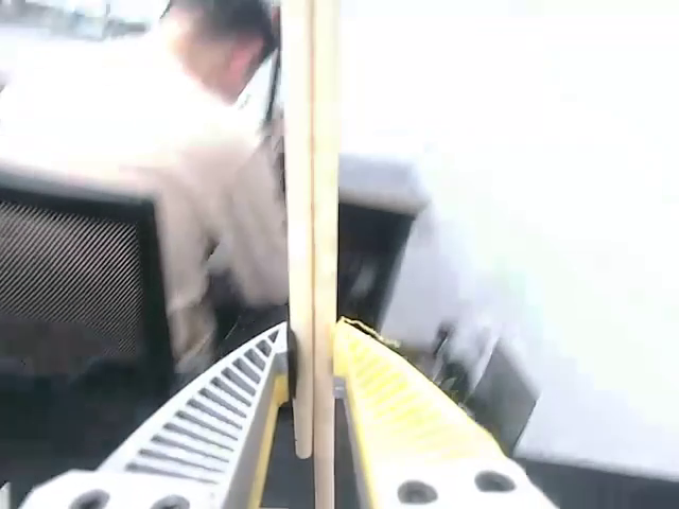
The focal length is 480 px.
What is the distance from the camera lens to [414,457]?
0.080 metres

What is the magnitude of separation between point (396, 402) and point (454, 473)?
2.3 cm

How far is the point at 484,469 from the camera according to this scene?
74mm

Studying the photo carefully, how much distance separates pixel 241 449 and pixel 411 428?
30mm

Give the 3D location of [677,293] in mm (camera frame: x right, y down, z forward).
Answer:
(561, 72, 775)

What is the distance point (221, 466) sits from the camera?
7.8 centimetres

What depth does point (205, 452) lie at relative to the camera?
0.263 ft

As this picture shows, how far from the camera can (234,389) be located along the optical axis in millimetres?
96

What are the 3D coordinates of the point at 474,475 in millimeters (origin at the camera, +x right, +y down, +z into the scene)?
(22, 34, 73)

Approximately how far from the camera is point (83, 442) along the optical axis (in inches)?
18.97

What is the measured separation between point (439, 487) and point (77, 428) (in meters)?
0.529

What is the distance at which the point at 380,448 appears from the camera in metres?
0.083

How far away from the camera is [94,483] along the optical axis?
7.0 centimetres

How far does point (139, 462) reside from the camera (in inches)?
3.05

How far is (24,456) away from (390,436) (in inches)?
19.49

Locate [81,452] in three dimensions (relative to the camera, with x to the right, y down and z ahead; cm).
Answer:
(-23.9, 19.8, 47.0)

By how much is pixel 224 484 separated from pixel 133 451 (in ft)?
0.057

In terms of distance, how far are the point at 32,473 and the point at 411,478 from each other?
19.15 inches
